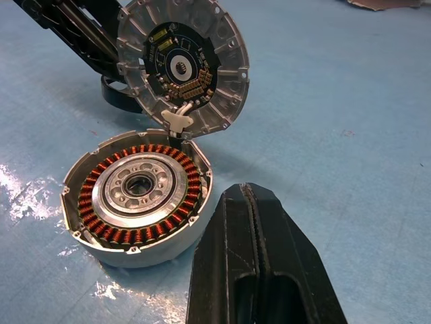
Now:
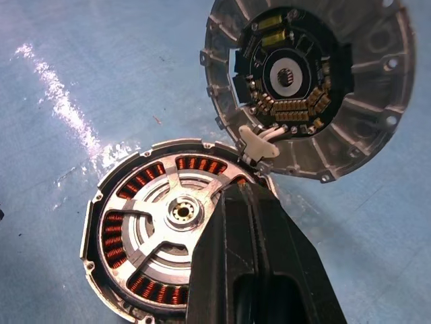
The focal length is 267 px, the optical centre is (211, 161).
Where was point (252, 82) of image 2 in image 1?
[161, 78]
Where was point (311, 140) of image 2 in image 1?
[209, 104]
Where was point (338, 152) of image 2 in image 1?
[226, 106]
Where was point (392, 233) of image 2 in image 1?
[289, 161]
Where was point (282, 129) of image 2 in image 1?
[190, 104]
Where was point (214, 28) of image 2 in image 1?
[123, 45]
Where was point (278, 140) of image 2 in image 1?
[189, 112]
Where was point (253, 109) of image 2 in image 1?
[167, 96]
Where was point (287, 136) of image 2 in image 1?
[195, 107]
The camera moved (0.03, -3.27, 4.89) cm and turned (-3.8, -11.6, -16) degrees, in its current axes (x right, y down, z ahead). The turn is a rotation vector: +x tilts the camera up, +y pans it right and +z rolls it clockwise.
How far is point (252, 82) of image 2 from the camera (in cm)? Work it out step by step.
Same point in image 1: (161, 78)
Lens distortion: small
Without the rotation = (161, 78) rotated by (3.8, 11.6, 16) degrees = (242, 56)
Shift in y = 56 - 82 = -26 px
Pixels from centre = 56 - 161 = -105 px
Depth = (focal length * move down - pixels from centre * move ahead) / shift = (267 * (-3.27) - (-105) * 4.89) / (-26) = (-873.09 - (-513.45)) / (-26) = -359.64 / (-26) = 13.8 cm
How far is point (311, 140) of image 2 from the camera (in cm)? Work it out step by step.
Same point in image 1: (209, 104)
Lens distortion: small
Without the rotation = (209, 104) rotated by (3.8, 11.6, 16) degrees = (283, 93)
Shift in y = 93 - 140 = -47 px
Pixels from centre = 93 - 161 = -68 px
Depth = (focal length * move down - pixels from centre * move ahead) / shift = (267 * (-3.27) - (-68) * 4.89) / (-47) = (-873.09 - (-332.52)) / (-47) = -540.57 / (-47) = 11.5 cm
